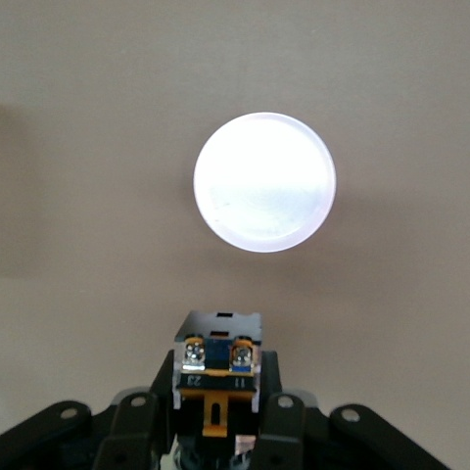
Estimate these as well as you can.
The switch located at (x=217, y=377) lies at a distance from the round pink plate located at (x=264, y=183) of about 0.412 meters.
The z-distance from the camera to the round pink plate located at (x=264, y=183) is 0.513 meters.
The span of the round pink plate located at (x=264, y=183) from edge to edge is 0.186 meters.
The camera's distance to the switch located at (x=217, y=377) comes out to 0.118 meters.
